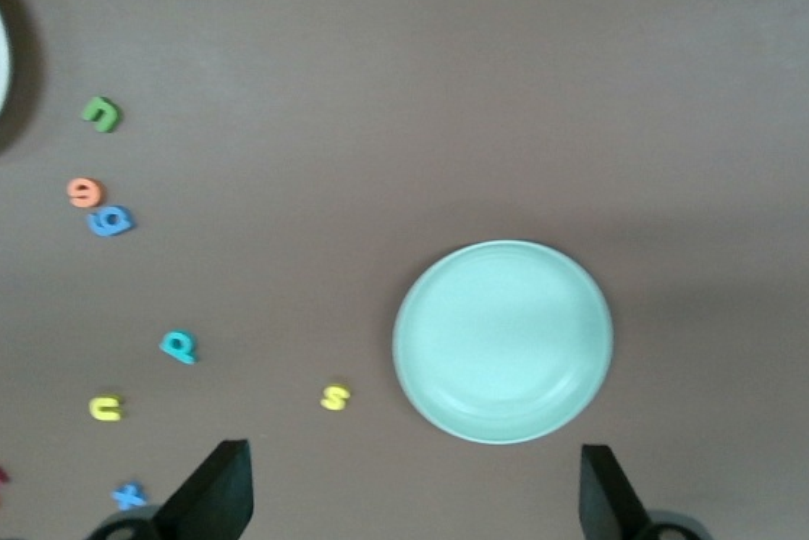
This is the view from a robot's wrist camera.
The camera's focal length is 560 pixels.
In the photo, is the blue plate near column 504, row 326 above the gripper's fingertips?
yes

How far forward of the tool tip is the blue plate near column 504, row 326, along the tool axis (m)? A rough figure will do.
0.36

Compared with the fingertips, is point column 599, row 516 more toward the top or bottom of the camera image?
bottom

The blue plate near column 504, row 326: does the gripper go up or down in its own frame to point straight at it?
down

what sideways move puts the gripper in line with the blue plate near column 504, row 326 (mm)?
58 right

